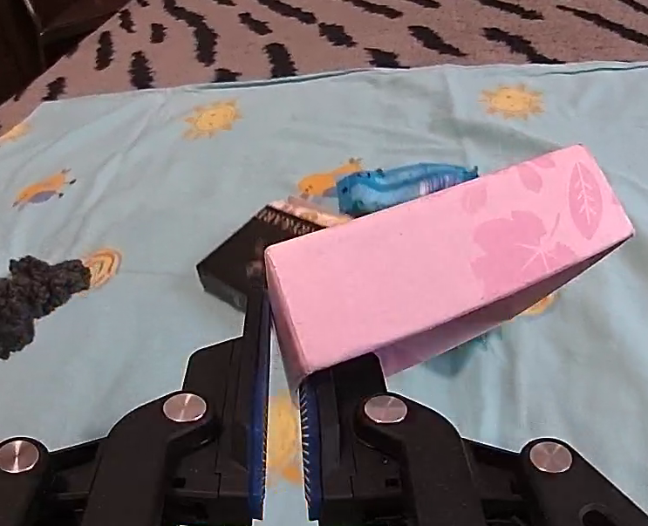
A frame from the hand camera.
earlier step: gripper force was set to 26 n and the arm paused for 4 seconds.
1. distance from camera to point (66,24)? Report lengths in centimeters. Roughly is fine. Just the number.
125
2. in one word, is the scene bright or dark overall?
bright
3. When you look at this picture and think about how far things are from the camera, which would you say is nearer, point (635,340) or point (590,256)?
point (590,256)
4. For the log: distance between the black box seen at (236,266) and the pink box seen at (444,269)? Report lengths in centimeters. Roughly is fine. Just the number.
24
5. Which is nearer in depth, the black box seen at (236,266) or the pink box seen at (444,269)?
pink box
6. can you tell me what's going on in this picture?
a black gripper is at a pink box with leaf prints, with a dark box, a shiny blue item and a fuzzy dark thing on a light blue cloth with suns on it.
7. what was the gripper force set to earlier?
the gripper force was set to 26 n.
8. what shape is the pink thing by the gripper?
a long rectangular block
